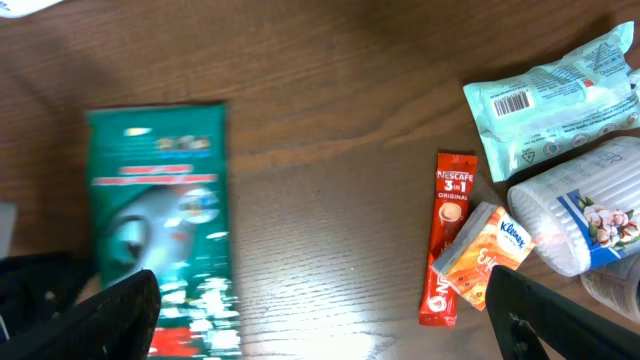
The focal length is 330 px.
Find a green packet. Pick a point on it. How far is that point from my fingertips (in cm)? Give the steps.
Where the fingertips would meet: pixel (316, 297), depth: about 9.5 cm
Green packet: pixel (156, 150), depth: about 30.3 cm
Forward = object depth - fingertip depth = 30.3 - 9.5 = 20.8 cm
Right of the fingertips: about -15.0 cm
Down from the fingertips: about -6.1 cm
Total distance = sqrt(forward^2 + right^2 + down^2) = sqrt(20.8^2 + (-15.0)^2 + (-6.1)^2) = 26.4 cm
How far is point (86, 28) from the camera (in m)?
0.317
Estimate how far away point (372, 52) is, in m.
0.292
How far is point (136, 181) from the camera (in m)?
0.305
